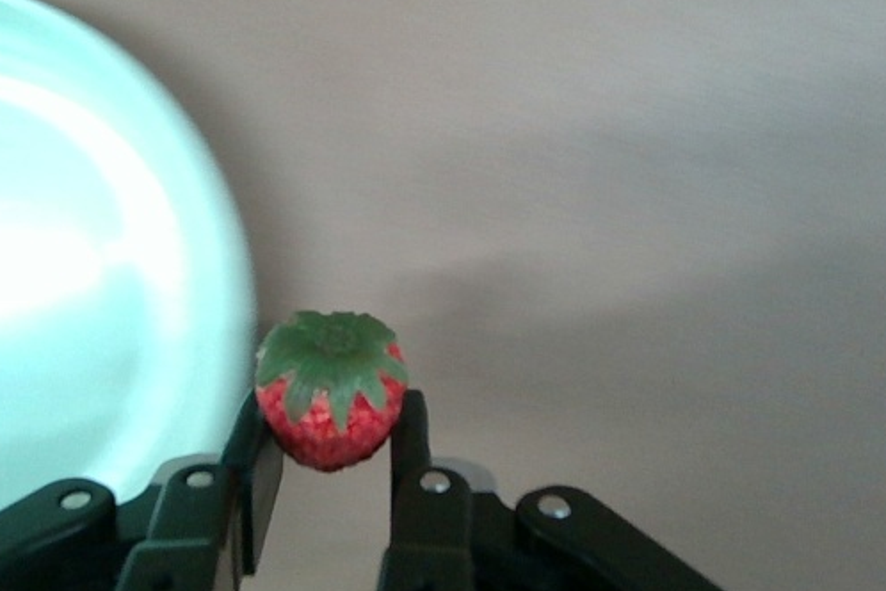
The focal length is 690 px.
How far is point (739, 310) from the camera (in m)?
0.22
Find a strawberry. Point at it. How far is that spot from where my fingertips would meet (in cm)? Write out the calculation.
Where the fingertips would meet: pixel (334, 455), depth ≈ 16.4 cm
Strawberry: pixel (328, 387), depth ≈ 13.6 cm
Forward = object depth - fingertip depth = 13.6 - 16.4 = -2.8 cm
Right of the fingertips ≈ 0.1 cm
Down from the fingertips ≈ -2.4 cm
Total distance = √(forward² + right² + down²) = √((-2.8)² + 0.1² + (-2.4)²) = 3.7 cm
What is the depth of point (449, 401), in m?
0.22
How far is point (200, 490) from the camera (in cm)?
11.5
